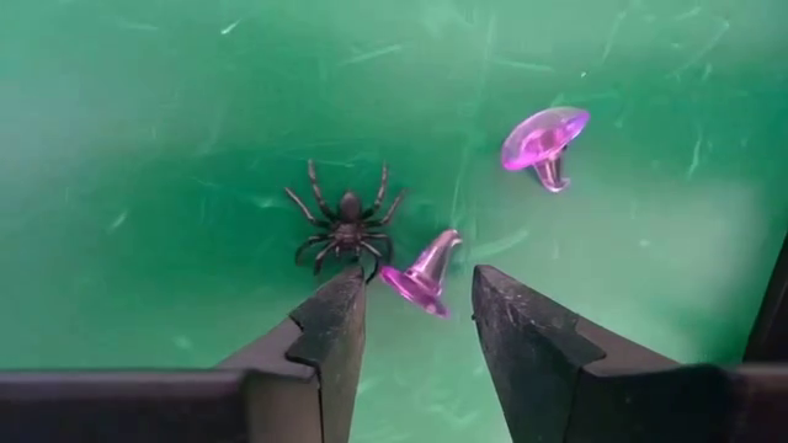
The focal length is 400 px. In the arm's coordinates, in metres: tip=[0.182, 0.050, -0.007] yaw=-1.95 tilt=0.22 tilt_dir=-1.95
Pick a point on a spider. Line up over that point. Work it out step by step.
Spider: at (342, 224)
Spot straight below the gripper: (432, 289)
Gap right in the image ≈ -0.024 m
Gap up in the image ≈ 0.019 m
Image right, in the arm's axes = (cos(yaw), sin(yaw)) = (cos(-1.95), sin(-1.95)) = (-0.370, -0.929)
Image up, in the arm's axes = (-sin(yaw), cos(yaw)) = (0.929, -0.370)
Move = gap right · image right + gap up · image up = -0.024 · (-0.370, -0.929) + 0.019 · (0.929, -0.370) = (0.027, 0.015) m
New position = tip + move = (0.182, 0.050) + (0.027, 0.015) = (0.209, 0.065) m
Distance to move = √(0.027² + 0.015²) = 0.031 m
Already lined up (within 0.02 m)? 0.031 ≥ 0.02, so no
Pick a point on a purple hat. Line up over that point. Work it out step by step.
Purple hat: at (422, 271)
Spot straight below the gripper: (432, 289)
Gap right in the image ≈ -0.003 m
Gap up in the image ≈ 0.005 m
Image right, in the arm's axes = (cos(yaw), sin(yaw)) = (cos(-1.95), sin(-1.95)) = (-0.370, -0.929)
Image up, in the arm's axes = (-sin(yaw), cos(yaw)) = (0.929, -0.370)
Move = gap right · image right + gap up · image up = -0.003 · (-0.370, -0.929) + 0.005 · (0.929, -0.370) = (0.006, 0.001) m
New position = tip + move = (0.182, 0.050) + (0.006, 0.001) = (0.188, 0.051) m
Distance to move = √(0.006² + 0.001²) = 0.006 m
Already lined up (within 0.02 m)? 0.006 < 0.02, so yes
